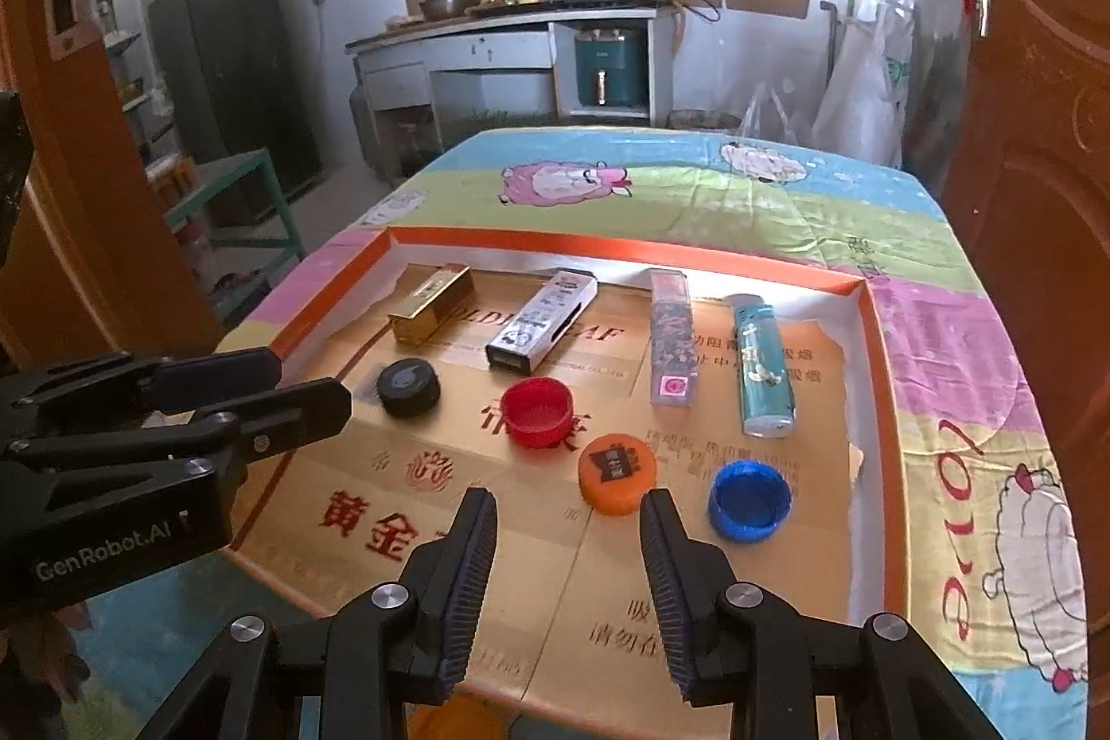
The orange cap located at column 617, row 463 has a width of 2.9 centimeters.
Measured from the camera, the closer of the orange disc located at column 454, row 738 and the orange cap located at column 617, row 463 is the orange disc.
